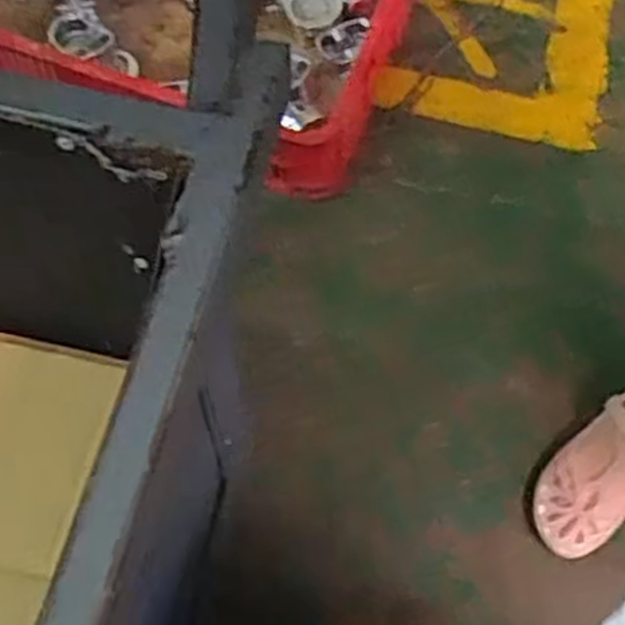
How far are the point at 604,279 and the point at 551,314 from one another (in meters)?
0.080

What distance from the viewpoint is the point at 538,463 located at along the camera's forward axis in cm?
103.4

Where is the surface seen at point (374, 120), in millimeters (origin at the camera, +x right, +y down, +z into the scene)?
(84, -258, 1213)

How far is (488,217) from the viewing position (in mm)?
1170

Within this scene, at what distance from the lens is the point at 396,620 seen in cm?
98.3

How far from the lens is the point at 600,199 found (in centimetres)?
116.4

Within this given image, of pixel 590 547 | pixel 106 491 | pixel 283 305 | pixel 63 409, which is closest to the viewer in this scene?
pixel 106 491

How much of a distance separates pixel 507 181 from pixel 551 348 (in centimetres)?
23.1

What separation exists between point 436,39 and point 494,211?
272 mm

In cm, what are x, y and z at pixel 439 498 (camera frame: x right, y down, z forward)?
(14.4, 20.9, 104.8)

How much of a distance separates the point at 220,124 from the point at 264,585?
68.1 cm

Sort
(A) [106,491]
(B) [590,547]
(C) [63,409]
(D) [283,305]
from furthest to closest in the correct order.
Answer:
(D) [283,305], (B) [590,547], (C) [63,409], (A) [106,491]

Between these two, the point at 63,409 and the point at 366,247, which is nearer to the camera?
the point at 63,409

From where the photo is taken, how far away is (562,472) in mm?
1004

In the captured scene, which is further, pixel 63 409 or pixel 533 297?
pixel 533 297

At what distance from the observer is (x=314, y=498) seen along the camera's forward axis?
1042mm

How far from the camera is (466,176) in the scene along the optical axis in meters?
1.185

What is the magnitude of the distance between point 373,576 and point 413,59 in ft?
2.216

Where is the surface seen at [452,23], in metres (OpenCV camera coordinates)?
(0.198, -0.408, 1.263)

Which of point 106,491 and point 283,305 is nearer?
point 106,491

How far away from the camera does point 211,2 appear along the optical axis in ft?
4.001

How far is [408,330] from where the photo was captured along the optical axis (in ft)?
3.672

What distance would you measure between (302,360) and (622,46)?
643mm
